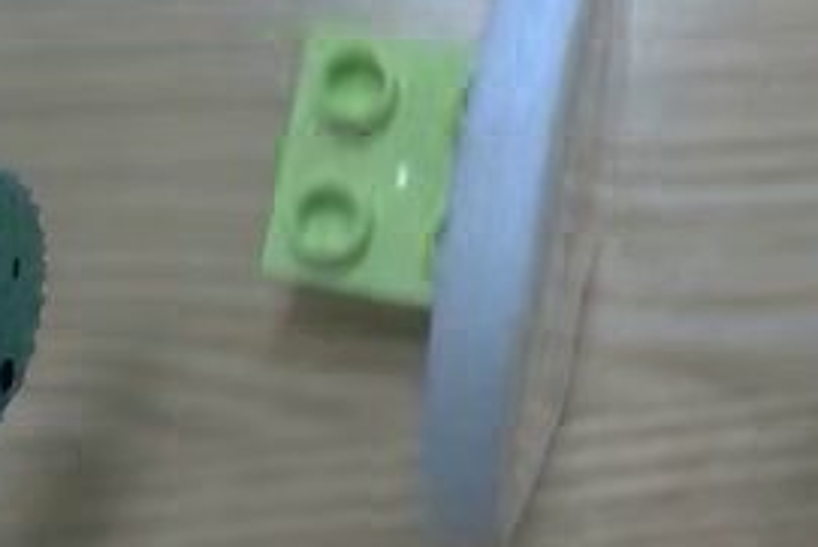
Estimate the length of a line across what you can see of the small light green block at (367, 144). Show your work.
Actual size ≈ 3.1 cm
Endpoints: (342, 291), (386, 41)
Size in pixels = √((386 - 342)² + (291 - 41)²) = 254 px
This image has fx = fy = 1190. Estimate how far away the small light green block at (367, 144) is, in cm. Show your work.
Depth = focal length × actual size / size in pixels = 1190 × 3.1 / 254 = 14.5 cm
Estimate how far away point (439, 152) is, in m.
0.145
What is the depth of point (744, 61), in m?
0.174
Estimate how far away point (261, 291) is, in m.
0.166
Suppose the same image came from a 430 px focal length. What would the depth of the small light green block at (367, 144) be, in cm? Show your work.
Depth = focal length × actual size / size in pixels = 430 × 3.1 / 254 = 5.2 cm
